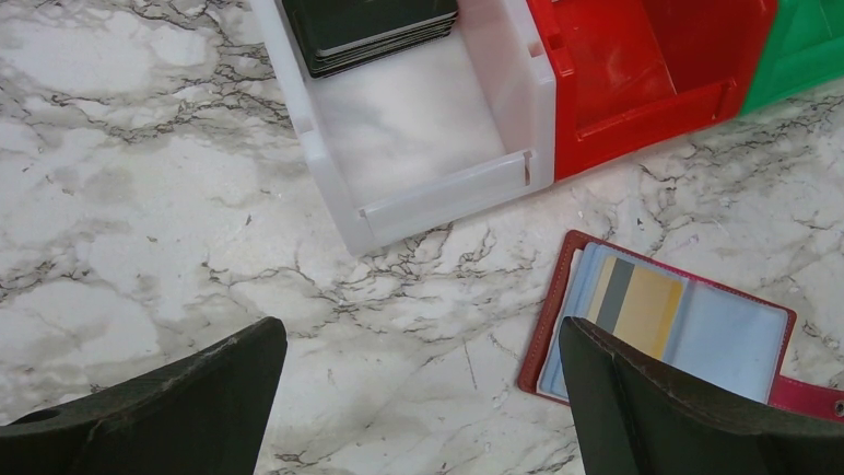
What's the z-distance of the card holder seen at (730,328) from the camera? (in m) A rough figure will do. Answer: 0.30 m
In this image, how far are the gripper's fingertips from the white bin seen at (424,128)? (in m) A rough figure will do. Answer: 0.17 m
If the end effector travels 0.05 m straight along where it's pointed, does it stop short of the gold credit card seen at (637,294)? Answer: Yes
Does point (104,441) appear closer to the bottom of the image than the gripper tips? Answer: Yes
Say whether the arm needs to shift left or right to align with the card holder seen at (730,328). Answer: Right
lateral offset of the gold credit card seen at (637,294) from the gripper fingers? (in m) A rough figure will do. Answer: Right by 0.13 m
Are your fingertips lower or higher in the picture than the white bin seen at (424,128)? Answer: Lower
